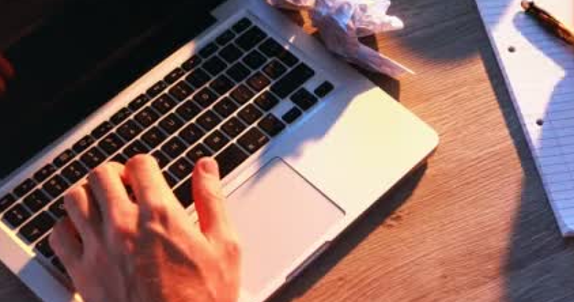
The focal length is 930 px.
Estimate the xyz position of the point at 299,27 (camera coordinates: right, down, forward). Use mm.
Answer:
(13, -122, 918)

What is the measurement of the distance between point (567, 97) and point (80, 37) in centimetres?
46

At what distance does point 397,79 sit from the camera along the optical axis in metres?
0.90

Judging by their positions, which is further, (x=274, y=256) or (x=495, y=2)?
(x=495, y=2)

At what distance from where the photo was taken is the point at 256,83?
2.86 ft

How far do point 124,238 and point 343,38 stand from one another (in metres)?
0.28

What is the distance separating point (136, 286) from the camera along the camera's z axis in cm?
75

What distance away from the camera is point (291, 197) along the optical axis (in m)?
0.81

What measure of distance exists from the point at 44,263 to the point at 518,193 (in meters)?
0.42

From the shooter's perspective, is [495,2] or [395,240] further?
[495,2]

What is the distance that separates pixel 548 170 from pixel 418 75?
0.52ft

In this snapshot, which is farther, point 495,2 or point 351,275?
point 495,2

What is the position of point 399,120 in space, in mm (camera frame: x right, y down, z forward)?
(103, -28, 852)

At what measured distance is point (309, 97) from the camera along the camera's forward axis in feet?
2.85

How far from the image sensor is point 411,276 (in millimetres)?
786

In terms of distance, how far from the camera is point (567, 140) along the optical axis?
2.80 feet

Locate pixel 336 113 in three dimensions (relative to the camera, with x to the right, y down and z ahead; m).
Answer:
(0.05, -0.03, 0.86)

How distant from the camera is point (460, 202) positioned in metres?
0.82

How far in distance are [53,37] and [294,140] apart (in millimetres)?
229

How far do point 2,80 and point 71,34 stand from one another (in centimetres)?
7

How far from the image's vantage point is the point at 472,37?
0.93 metres
